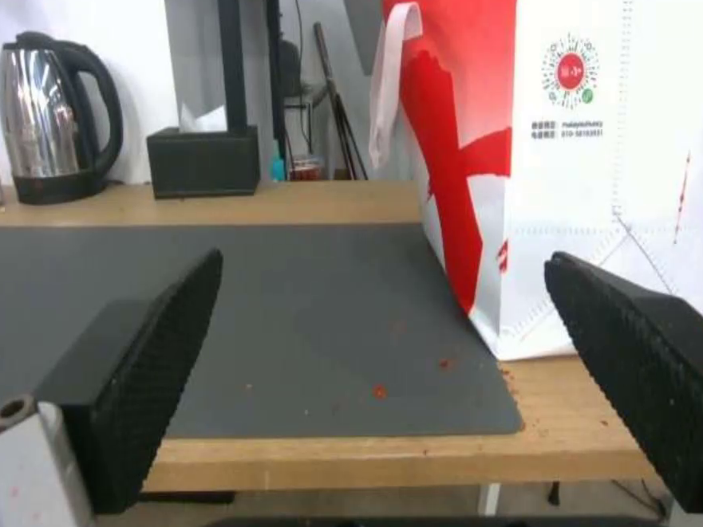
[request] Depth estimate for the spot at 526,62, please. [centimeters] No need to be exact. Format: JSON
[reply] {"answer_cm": 30}
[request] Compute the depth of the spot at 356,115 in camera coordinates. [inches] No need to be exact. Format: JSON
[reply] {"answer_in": 117}
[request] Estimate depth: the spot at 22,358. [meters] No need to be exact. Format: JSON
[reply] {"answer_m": 0.35}
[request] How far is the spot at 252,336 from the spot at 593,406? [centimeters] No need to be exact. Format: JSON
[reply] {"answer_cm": 30}
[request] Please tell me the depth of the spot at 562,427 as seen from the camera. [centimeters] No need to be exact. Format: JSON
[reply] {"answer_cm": 29}
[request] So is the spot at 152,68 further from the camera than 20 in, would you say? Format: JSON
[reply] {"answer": true}
